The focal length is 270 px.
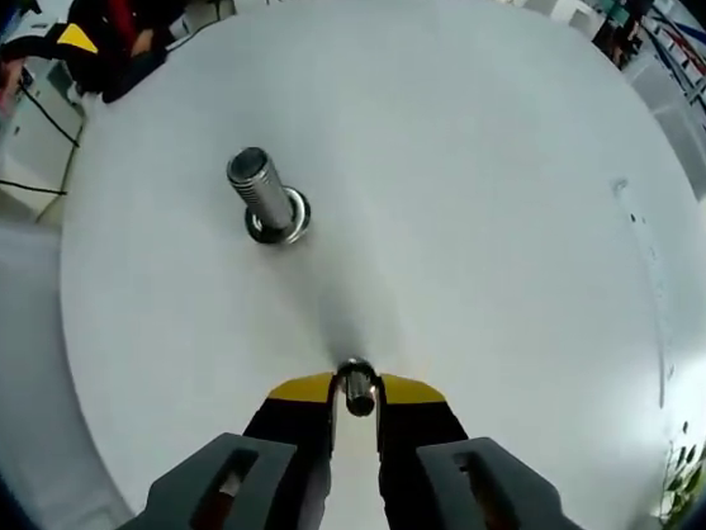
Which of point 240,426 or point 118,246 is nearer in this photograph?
point 240,426

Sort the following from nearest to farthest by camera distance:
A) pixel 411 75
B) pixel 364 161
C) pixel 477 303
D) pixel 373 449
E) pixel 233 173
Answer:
pixel 233 173 → pixel 373 449 → pixel 477 303 → pixel 364 161 → pixel 411 75

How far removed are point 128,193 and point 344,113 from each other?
7.65 inches

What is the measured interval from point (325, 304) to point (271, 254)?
44 mm

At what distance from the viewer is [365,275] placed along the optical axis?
0.152m

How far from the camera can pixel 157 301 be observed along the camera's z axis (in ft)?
0.478

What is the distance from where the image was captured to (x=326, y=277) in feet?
0.498

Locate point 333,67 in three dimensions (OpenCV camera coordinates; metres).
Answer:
(-0.016, -0.178, 0.195)

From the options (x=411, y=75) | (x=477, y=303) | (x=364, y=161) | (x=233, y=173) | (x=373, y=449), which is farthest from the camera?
(x=411, y=75)

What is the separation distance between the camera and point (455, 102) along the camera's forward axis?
18.8cm

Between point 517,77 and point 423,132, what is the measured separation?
0.179m

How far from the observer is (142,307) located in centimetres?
14.4

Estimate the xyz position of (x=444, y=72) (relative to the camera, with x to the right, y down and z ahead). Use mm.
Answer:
(89, -183, 198)

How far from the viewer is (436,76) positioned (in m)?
0.196

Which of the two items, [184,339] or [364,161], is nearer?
[184,339]

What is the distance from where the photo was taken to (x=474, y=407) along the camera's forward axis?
134mm

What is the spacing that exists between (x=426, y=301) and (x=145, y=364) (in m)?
0.191

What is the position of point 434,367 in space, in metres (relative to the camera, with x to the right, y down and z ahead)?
(0.046, 0.058, 0.141)

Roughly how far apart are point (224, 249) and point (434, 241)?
0.424 feet

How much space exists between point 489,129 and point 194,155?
0.240m

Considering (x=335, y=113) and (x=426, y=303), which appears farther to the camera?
(x=335, y=113)

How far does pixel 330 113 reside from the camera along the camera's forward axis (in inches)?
7.11

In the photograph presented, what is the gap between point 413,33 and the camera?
0.217 m
